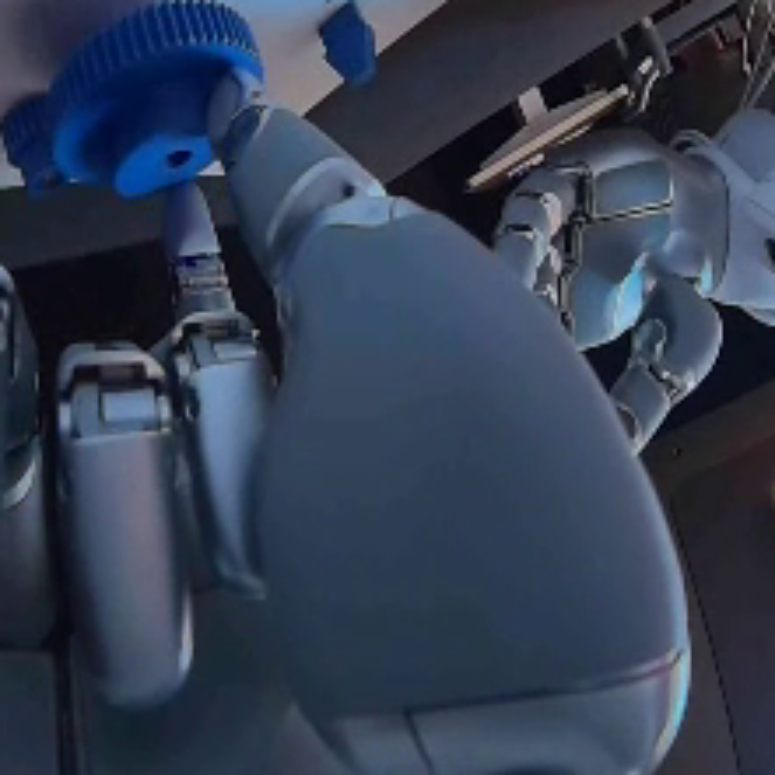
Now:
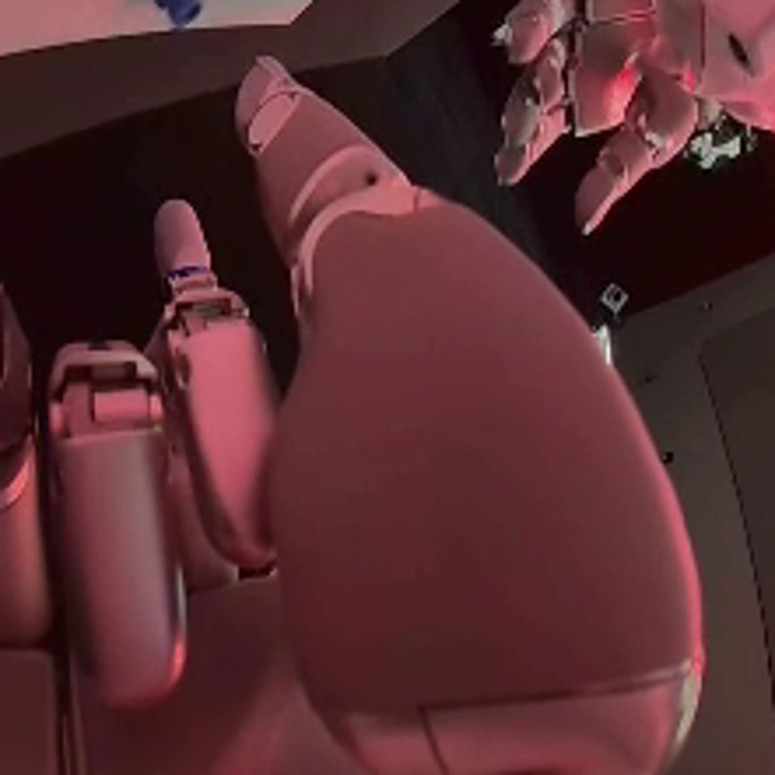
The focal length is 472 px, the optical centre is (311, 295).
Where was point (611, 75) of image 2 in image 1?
[617, 280]
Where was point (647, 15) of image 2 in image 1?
[662, 208]
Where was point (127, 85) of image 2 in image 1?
[18, 244]
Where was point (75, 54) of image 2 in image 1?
out of view
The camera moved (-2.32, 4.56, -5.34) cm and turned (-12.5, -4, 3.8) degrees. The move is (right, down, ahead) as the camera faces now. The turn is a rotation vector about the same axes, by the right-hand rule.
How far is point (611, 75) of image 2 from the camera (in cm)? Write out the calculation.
Same point in image 1: (617, 280)
Lens distortion: too large to triangulate
Depth by eye ≈ 24.8 cm
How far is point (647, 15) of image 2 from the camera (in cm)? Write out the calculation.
Same point in image 1: (662, 208)
Lens distortion: too large to triangulate
Depth by eye ≈ 22.0 cm
